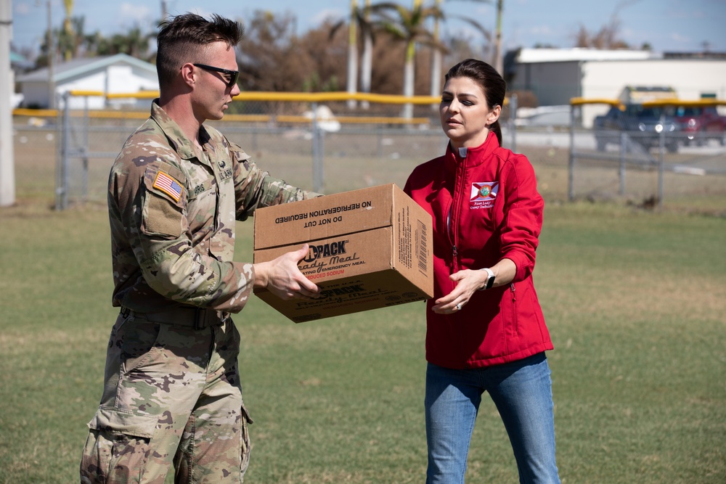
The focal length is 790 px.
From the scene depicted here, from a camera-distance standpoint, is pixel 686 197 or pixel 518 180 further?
pixel 686 197

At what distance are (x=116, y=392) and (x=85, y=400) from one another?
3164mm

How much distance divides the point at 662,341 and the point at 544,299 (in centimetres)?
190

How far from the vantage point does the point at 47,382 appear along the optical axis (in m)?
6.26

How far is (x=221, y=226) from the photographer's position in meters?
3.15

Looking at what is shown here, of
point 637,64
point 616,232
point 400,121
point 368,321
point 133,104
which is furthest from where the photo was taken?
point 637,64

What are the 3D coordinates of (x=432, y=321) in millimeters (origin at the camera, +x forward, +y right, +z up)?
(3465, 305, -351)

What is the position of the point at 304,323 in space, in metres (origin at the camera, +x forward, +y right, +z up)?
(8.27, -0.61, -0.86)

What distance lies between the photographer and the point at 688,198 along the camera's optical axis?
19594 millimetres

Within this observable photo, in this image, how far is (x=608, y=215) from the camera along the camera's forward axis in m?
17.1

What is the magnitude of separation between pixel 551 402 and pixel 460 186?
992 millimetres

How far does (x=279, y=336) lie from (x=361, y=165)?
14.9 metres

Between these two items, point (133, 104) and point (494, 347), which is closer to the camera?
point (494, 347)

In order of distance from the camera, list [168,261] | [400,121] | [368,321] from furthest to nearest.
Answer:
[400,121]
[368,321]
[168,261]

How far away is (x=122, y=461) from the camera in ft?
9.41

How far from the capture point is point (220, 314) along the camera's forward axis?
3.16 m

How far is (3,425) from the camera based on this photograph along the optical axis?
17.6ft

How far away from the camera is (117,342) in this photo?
304cm

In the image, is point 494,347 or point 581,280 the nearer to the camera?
point 494,347

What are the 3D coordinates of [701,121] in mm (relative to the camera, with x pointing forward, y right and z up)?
(32531, 13971, 4972)

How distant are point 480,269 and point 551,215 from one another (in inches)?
571

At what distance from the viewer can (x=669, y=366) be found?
686cm

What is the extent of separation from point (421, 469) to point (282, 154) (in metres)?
21.0
